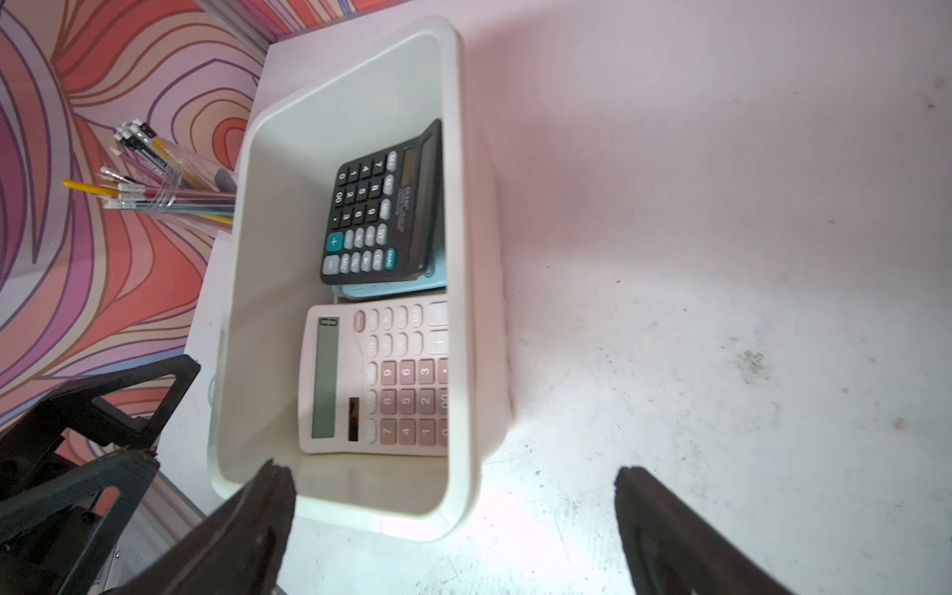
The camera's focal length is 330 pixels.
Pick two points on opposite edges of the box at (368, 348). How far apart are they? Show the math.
Actual size ≈ 30.0 cm
Endpoints: (349, 526), (404, 29)
Size in pixels = √((404 - 349)² + (526 - 29)²) = 500 px
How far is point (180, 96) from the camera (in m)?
0.548
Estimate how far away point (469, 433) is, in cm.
15.9
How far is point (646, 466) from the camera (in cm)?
24.6
